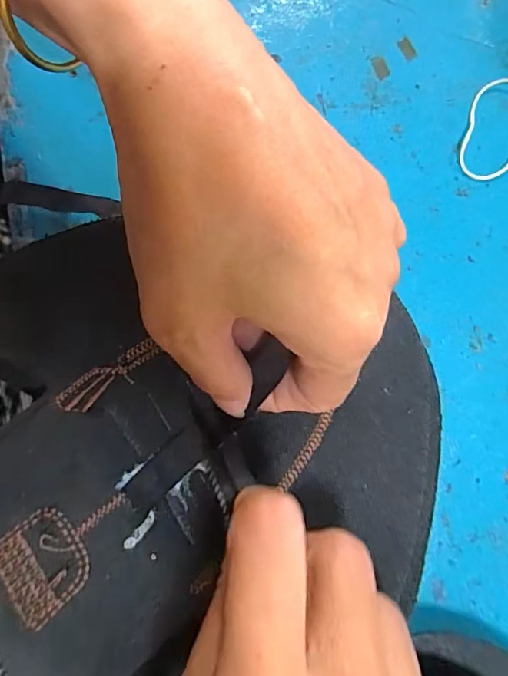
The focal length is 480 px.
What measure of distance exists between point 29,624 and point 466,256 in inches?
9.68

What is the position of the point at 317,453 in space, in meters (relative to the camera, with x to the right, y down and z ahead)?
(0.024, 0.037, 0.193)

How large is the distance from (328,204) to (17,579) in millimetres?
160

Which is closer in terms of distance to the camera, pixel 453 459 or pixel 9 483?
pixel 9 483

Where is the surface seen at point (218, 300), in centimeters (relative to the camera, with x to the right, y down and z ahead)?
(-0.9, -1.2, 12.3)

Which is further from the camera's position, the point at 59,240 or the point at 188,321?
the point at 59,240

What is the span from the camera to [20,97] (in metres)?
0.252

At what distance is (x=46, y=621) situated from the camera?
0.180 meters

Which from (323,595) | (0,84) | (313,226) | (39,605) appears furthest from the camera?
(0,84)

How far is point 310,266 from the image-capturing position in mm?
117

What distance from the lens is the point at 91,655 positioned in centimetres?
18.0

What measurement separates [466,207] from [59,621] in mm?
256

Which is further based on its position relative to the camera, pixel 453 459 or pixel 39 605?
pixel 453 459

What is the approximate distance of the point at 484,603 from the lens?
267 mm

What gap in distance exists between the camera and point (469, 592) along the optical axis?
267 mm

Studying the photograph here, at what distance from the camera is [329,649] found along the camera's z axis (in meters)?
0.141

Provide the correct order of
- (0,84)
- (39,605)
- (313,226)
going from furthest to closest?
(0,84) > (39,605) > (313,226)

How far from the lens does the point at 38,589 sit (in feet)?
0.593

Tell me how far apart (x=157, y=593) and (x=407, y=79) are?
273 mm

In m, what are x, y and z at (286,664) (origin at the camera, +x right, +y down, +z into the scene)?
(0.007, 0.068, 0.128)

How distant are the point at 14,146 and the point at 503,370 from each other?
294mm

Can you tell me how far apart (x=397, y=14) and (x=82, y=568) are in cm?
31.6

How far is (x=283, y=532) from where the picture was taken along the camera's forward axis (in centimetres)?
13.8
